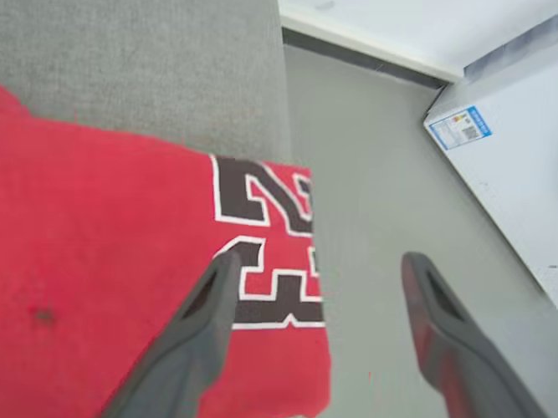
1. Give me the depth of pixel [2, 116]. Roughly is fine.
14 cm
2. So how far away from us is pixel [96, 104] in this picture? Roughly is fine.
20 cm
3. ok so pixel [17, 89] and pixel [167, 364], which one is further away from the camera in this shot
Pixel [17, 89]
